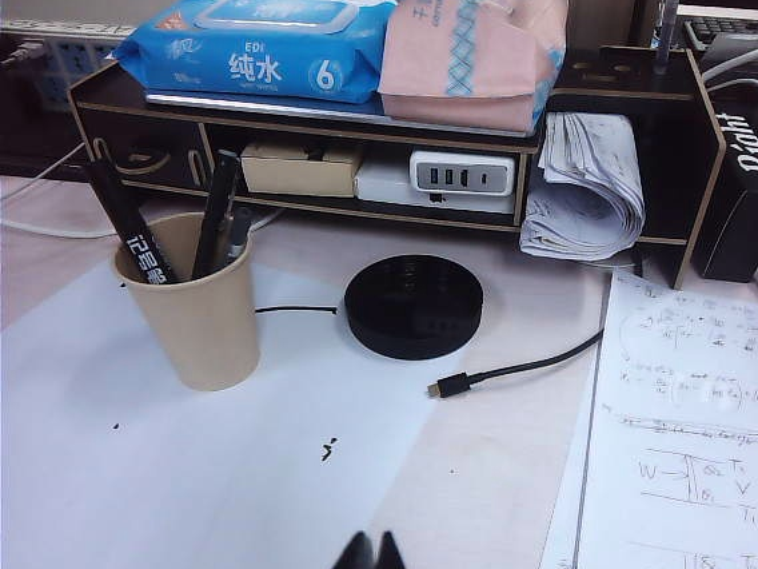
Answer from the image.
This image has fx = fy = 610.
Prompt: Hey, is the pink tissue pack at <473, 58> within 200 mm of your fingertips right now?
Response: No

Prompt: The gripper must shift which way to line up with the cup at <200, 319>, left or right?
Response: Left

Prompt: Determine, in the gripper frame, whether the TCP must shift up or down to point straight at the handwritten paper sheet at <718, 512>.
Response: Down

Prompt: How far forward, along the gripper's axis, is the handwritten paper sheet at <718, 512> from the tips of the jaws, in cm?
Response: 15.9 cm

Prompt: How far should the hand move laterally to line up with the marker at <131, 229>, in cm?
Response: 16.7 cm left

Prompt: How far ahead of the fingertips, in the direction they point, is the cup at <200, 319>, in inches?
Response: 8.9 in

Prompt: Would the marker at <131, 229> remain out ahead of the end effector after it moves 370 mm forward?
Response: No

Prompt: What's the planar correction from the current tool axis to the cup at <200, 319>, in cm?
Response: 12.9 cm left; 10.7 cm down

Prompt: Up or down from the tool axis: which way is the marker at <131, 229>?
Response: Down

